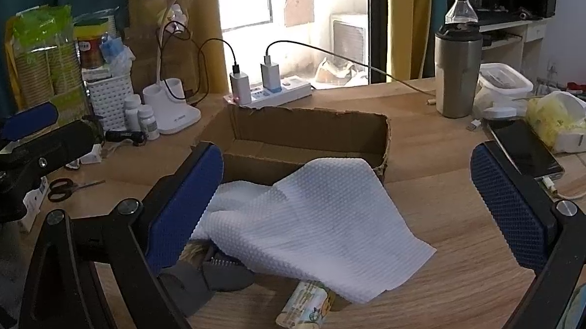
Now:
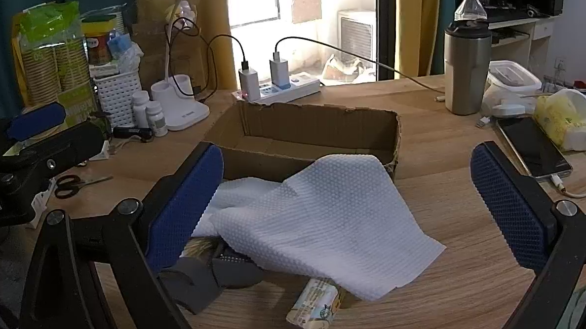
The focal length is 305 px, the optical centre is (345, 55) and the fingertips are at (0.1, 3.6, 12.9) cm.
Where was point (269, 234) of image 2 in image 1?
[259, 237]
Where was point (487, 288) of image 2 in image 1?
[476, 291]
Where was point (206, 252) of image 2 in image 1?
[197, 255]
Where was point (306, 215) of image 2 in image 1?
[295, 219]
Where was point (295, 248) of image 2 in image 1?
[285, 252]
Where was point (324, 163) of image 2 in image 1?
[313, 166]
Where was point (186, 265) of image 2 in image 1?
[178, 268]
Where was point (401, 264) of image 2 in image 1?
[391, 267]
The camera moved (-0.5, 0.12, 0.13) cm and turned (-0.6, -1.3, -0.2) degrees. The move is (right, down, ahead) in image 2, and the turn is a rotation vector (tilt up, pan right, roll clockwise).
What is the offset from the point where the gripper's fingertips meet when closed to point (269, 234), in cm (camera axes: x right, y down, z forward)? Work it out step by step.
Match in image 1: (259, 237)
Lens distortion: too large to triangulate
Depth ≈ 23.6 cm
Right of the camera ≈ -6.8 cm
Down from the camera ≈ 16.3 cm
Offset = (right, down, depth) - fingertips = (-6.8, 16.3, 23.6) - (0.1, 3.6, 12.9) = (-6.9, 12.7, 10.7) cm
Would closing now pinch that exact spot? no
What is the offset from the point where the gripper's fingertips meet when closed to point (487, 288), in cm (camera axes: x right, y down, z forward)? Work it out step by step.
Match in image 1: (476, 291)
Lens distortion: too large to triangulate
Depth ≈ 20.2 cm
Right of the camera ≈ 13.5 cm
Down from the camera ≈ 22.2 cm
Offset = (right, down, depth) - fingertips = (13.5, 22.2, 20.2) - (0.1, 3.6, 12.9) = (13.4, 18.6, 7.3) cm
Would closing now pinch that exact spot? no
